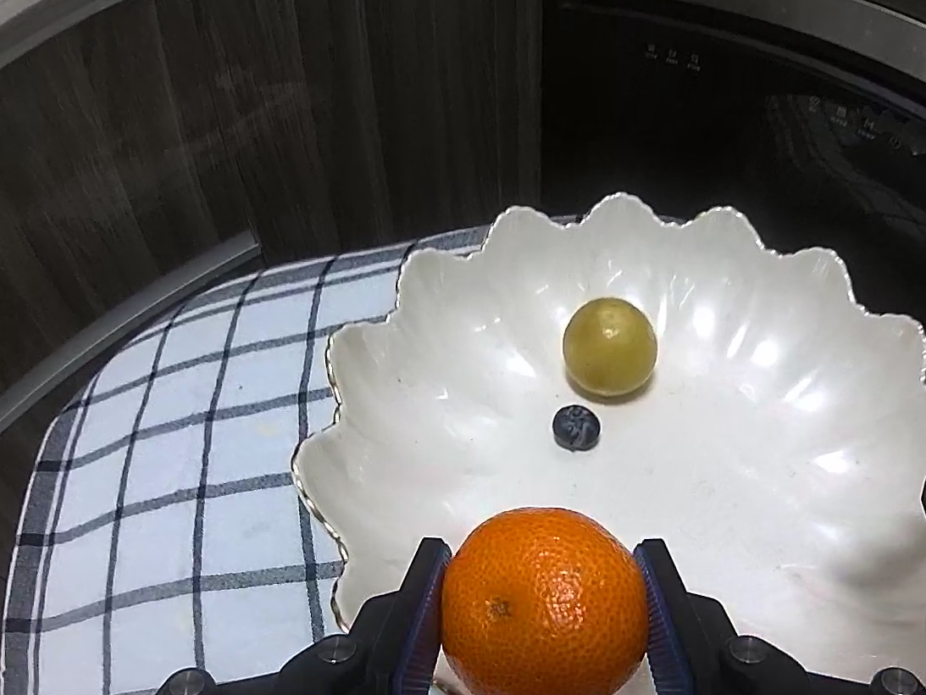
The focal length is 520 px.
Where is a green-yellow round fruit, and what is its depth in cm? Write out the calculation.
Pixel: (611, 338)
Edge pixels: (609, 297), (609, 397)
Size in pixels = 397 - 297 = 100 px
Actual size ≈ 4.9 cm
Depth = focal length · actual size / size in pixels = 520 · 4.9 / 100 = 25.5 cm
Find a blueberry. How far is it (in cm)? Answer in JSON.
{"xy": [573, 426], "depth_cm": 24.3}
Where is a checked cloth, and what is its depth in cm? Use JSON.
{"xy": [168, 545], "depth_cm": 21.3}
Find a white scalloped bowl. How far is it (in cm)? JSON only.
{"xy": [780, 442], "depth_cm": 25.2}
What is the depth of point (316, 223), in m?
0.562
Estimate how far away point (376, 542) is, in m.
0.179
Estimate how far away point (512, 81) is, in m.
0.610
